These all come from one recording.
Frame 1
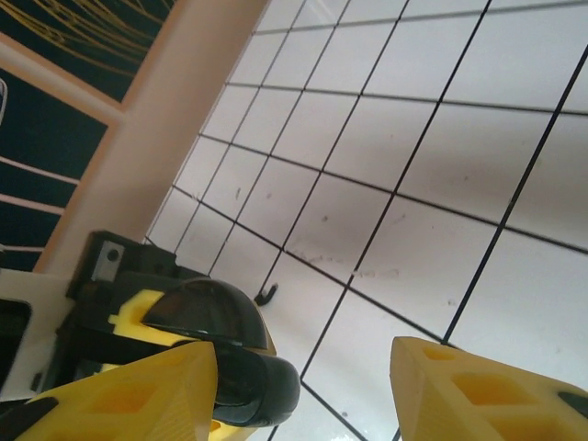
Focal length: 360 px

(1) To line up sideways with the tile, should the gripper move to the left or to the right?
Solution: right
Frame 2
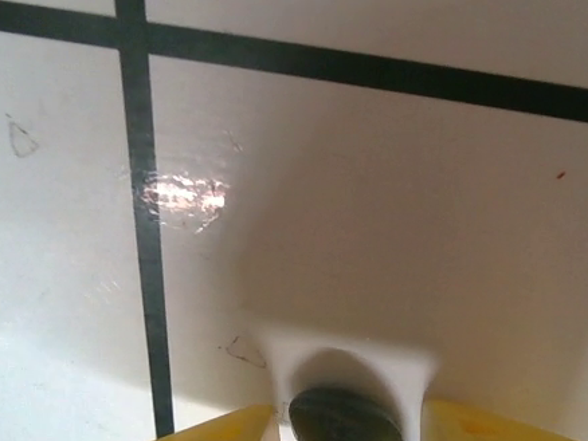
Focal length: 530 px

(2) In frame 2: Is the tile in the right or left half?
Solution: left
